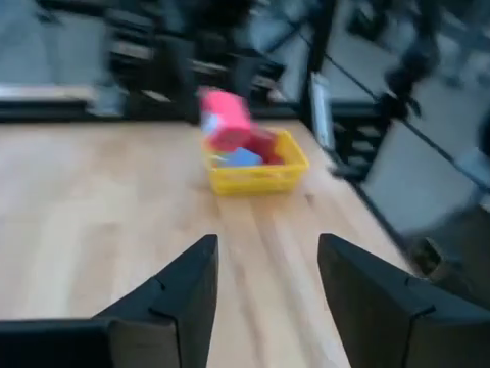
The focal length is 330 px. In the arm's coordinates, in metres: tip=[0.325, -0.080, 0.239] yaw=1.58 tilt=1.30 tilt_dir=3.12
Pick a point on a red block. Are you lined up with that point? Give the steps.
Red block: at (226, 117)
Where the gripper would land if it went straight down: below the picture
Offset right in the picture ~ -0.014 m
Offset up in the picture ~ 0.183 m
Picture right, in the arm's axes = (cos(yaw), sin(yaw)) = (cos(1.58), sin(1.58)) = (-0.009, 1.000)
Picture up, in the arm's axes = (-sin(yaw), cos(yaw)) = (-1.000, -0.009)
Move = offset right * picture right + offset up * picture up = -0.014 * (-0.009, 1.000) + 0.183 * (-1.000, -0.009) = (-0.183, -0.016) m
Goal = tip + move = (0.325, -0.080) + (-0.183, -0.016) = (0.142, -0.096) m
Distance to move = sqrt((-0.183)**2 + (-0.016)**2) = 0.184 m
Lined up (within 0.02 m)? 0.184 >= 0.02, so no
